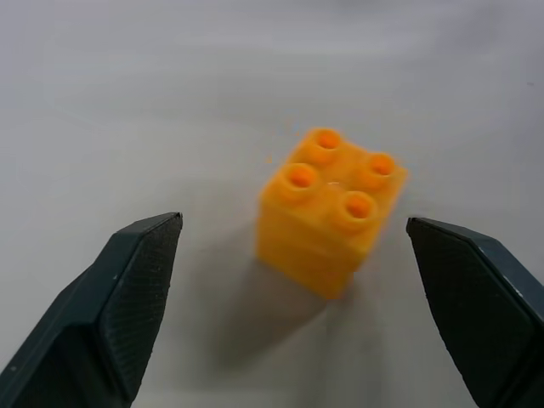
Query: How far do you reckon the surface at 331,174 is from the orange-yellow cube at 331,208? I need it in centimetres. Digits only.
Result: 1.4
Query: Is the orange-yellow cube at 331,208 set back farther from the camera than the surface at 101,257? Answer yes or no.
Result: yes
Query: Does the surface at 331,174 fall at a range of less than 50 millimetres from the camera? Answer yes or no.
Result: no
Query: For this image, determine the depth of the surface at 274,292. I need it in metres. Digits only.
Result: 0.110
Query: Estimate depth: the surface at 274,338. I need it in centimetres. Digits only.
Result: 10.2
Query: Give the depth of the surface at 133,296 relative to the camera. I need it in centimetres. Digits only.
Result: 6.7
